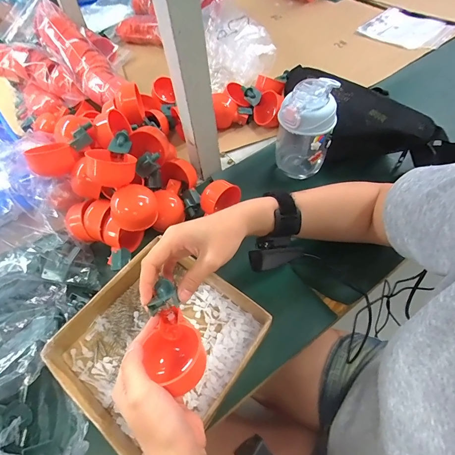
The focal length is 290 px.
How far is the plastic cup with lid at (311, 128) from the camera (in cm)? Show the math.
Edges: (311, 78), (301, 179)
Real size ≈ 16.1 cm
Size in pixels = √((311 − 301)² + (179 − 78)²) = 101 px
Depth = focal length × real size / size in pixels = 290 × 16.1 / 101 = 46.2 cm
